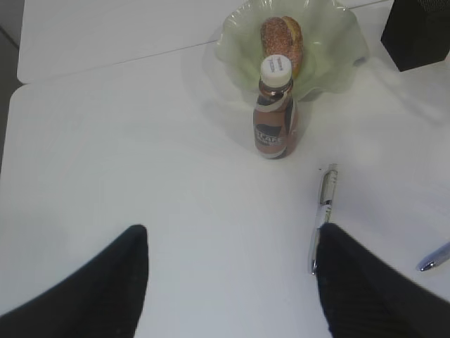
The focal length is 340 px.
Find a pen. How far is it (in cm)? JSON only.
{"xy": [330, 177], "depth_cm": 45.4}
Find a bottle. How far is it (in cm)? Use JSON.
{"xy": [275, 115], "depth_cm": 39.7}
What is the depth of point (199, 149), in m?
0.51
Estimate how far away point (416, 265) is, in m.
0.40
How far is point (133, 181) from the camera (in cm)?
49.7
